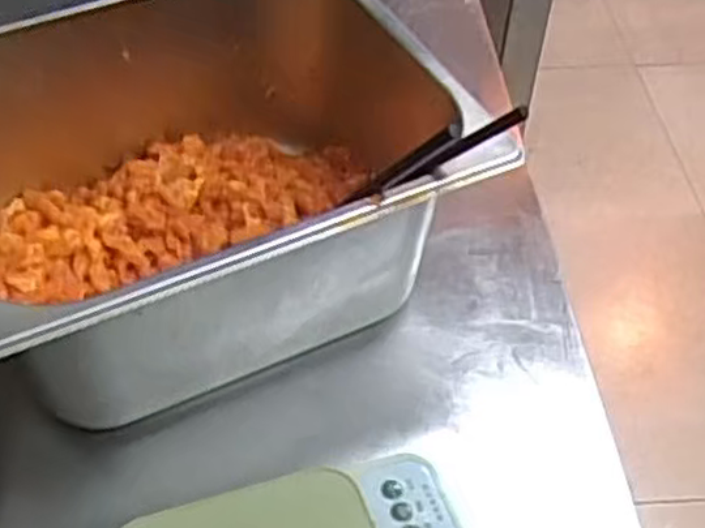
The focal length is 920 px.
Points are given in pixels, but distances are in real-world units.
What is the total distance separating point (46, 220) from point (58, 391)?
0.17m

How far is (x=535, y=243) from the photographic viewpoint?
2.230ft

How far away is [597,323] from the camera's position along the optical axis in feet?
5.70

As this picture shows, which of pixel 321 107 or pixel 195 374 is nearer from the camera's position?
pixel 195 374

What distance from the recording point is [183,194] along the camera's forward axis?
2.140 feet

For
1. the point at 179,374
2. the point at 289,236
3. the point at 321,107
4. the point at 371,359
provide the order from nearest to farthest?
1. the point at 289,236
2. the point at 179,374
3. the point at 371,359
4. the point at 321,107

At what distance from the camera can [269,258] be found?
0.47 m

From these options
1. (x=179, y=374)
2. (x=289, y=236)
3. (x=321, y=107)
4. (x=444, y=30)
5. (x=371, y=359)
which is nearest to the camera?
(x=289, y=236)

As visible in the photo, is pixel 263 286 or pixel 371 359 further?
pixel 371 359

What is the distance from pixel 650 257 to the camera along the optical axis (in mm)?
1846

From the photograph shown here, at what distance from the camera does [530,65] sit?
1288 millimetres

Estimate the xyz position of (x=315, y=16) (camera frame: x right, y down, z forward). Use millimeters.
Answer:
(-26, -170, 648)

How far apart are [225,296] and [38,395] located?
14.7 cm

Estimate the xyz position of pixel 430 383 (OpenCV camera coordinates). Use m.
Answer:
(0.052, 0.082, 0.615)

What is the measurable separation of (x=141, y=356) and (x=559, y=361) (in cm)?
27.7

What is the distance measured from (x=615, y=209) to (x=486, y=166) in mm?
1475

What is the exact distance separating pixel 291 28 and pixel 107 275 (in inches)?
8.53

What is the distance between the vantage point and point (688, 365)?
167.1 cm

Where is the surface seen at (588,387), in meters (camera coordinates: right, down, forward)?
(0.154, 0.082, 0.598)

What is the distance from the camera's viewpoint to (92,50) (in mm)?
656

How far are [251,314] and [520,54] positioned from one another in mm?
867

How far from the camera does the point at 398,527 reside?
498 millimetres

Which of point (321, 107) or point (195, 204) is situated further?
point (321, 107)
